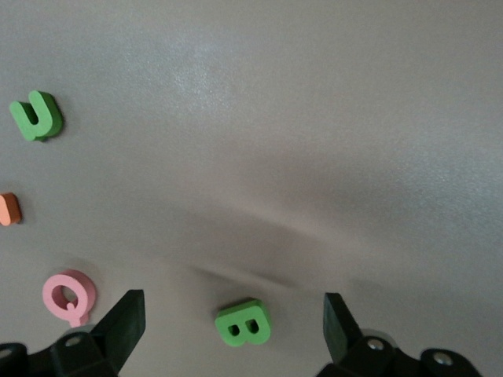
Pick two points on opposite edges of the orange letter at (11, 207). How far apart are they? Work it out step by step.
True size ≈ 2.0 cm
Opposite edges: (11, 192), (11, 224)
Size in the image = 224 - 192 = 32 px
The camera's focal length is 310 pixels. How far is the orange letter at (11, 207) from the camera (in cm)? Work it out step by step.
Distance from the camera = focal length · true size / size in the image = 310 · 2.0 / 32 = 19.4 cm
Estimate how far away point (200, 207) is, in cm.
17.9
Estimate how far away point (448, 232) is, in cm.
16.3
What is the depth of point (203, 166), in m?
0.17
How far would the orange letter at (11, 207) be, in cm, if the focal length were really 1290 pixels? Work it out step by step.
Distance from the camera = focal length · true size / size in the image = 1290 · 2.0 / 32 = 80.6 cm
